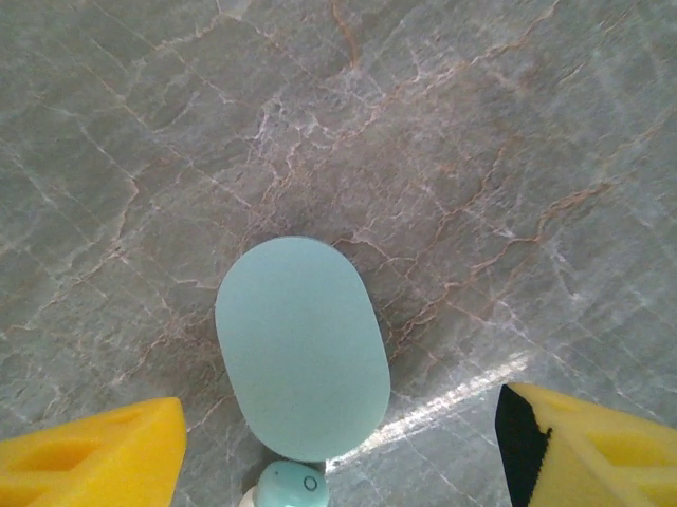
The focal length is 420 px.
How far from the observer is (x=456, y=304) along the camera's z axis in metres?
0.133

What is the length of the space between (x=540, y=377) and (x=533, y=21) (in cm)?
11.6

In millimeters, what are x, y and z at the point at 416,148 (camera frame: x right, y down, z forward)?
(26, -33, 131)

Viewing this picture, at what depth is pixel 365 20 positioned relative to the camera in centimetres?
12.9

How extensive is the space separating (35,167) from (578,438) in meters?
0.151

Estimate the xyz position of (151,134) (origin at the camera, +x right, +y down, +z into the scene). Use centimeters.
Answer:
(-5.5, -3.6, 12.5)

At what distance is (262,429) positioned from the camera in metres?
0.107

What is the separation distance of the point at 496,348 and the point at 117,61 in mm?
147

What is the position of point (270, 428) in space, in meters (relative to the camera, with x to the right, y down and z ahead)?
(-0.016, 0.045, 0.107)

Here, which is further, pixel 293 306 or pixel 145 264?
pixel 145 264

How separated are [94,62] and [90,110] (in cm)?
1.4

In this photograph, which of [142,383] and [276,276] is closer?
[276,276]

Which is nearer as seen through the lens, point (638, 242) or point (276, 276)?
point (276, 276)

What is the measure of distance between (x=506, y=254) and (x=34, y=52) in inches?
6.16

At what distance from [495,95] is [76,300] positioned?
0.145 metres

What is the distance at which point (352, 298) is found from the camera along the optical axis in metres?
0.106

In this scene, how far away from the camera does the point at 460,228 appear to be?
0.132m

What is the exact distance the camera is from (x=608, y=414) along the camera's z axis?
2.90 inches

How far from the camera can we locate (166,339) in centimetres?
12.7

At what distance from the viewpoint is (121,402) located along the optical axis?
126 mm

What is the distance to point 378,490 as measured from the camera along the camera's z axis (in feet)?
0.436
